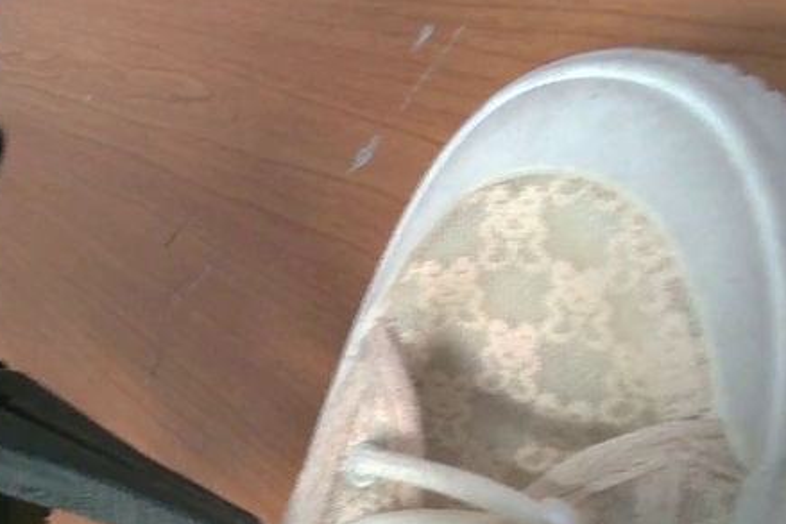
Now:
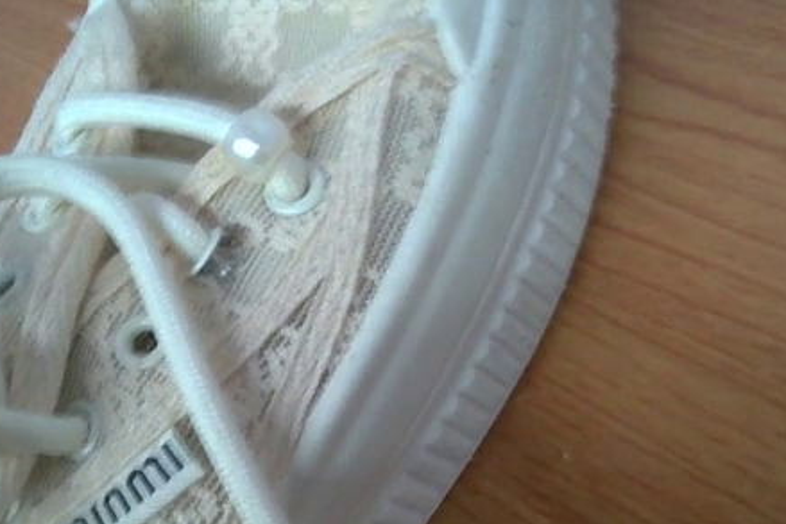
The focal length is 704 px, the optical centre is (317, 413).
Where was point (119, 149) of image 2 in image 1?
[413, 498]
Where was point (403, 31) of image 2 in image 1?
[691, 431]
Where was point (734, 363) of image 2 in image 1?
out of view
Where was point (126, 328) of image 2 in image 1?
out of view
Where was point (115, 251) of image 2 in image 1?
out of view
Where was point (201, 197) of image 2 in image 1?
out of view
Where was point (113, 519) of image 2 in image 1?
out of view
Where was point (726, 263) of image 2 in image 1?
out of view
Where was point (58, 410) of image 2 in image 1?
out of view
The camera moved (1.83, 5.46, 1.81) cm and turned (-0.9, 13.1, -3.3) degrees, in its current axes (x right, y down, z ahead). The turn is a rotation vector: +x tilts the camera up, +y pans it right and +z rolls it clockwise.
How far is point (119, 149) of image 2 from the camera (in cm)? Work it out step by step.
Same point in image 1: (413, 498)
Lens distortion: small
Without the rotation = (413, 498) rotated by (0.9, -13.1, 3.3) degrees = (247, 487)
Shift in y = 487 - 149 = 338 px
Pixels from centre = 487 - 413 = 74 px
Depth = (focal length × move down - pixels from centre × move ahead) / shift = (704 × 5.46 - 74 × 1.81) / 338 = (3843.84 - 133.94) / 338 = 3709.9 / 338 = 11.0 cm
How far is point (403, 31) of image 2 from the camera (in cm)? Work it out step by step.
Same point in image 1: (691, 431)
Lens distortion: small
Without the rotation = (691, 431) rotated by (0.9, -13.1, 3.3) degrees = (503, 434)
Shift in y = 434 - 31 = 403 px
Pixels from centre = 434 - 413 = 21 px
Depth = (focal length × move down - pixels from centre × move ahead) / shift = (704 × 5.46 - 21 × 1.81) / 403 = (3843.84 - 38.01) / 403 = 3805.83 / 403 = 9.4 cm
